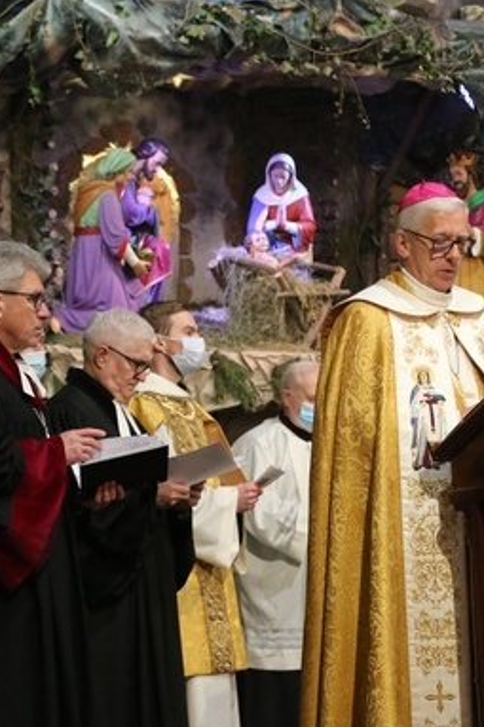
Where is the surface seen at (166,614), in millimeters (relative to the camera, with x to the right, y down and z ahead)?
(-260, 856, 6881)

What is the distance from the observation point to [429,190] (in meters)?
6.19

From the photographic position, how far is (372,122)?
1844cm

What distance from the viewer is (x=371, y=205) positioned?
60.8 feet

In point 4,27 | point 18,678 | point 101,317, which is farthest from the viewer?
point 4,27

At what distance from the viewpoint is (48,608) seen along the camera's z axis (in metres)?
5.55

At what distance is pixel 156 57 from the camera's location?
1610 centimetres

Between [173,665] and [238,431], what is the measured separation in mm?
8941

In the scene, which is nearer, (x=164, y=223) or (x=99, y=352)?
(x=99, y=352)

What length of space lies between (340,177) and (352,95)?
90cm

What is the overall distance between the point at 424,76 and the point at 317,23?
1169 millimetres

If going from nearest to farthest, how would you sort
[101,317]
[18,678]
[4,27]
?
[18,678]
[101,317]
[4,27]

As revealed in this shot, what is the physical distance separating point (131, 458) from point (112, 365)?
1.24 m

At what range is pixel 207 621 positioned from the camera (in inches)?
308

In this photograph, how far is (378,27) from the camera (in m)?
16.6

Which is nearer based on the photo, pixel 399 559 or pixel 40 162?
pixel 399 559

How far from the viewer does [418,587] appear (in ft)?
18.8

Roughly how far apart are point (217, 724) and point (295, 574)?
1.47 meters

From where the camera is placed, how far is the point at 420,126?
60.6 ft

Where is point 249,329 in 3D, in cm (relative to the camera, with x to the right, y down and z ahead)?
(6, -27, 1597)

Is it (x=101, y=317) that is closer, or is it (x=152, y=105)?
(x=101, y=317)

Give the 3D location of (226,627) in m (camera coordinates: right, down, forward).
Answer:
(-0.06, 1.03, 7.89)

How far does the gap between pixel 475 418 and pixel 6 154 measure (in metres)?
12.0
